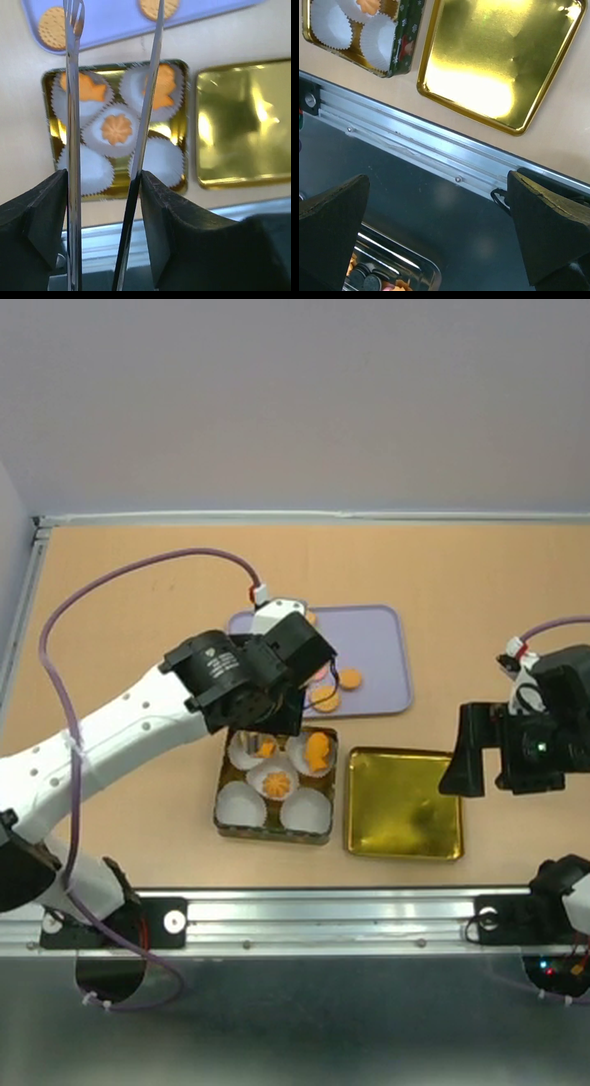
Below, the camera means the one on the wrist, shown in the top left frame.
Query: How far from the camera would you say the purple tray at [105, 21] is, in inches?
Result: about 11.7 in
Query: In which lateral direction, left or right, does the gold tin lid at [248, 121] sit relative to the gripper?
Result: right
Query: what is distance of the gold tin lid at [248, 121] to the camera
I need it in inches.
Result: about 13.0 in
